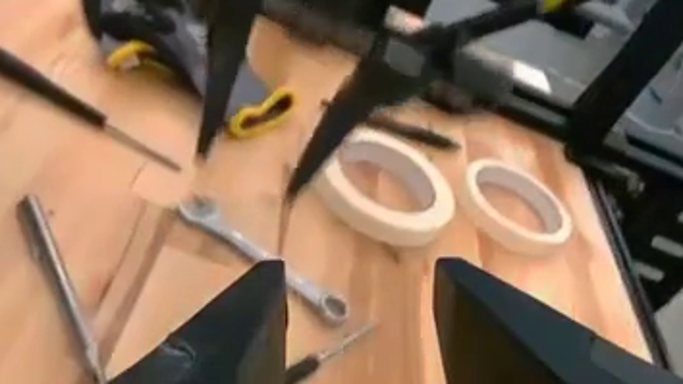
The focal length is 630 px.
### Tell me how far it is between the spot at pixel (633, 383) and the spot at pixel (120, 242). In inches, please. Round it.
Around 13 inches.

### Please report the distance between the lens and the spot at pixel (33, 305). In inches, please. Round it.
Estimated at 12 inches.

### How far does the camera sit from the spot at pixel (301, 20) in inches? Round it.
Estimated at 11 inches.

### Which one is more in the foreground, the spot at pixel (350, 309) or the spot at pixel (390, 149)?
Closer: the spot at pixel (350, 309)

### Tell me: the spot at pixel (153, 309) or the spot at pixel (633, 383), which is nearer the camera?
It looks like the spot at pixel (633, 383) is nearer.

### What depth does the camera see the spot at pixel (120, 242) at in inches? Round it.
Somewhere near 14 inches.

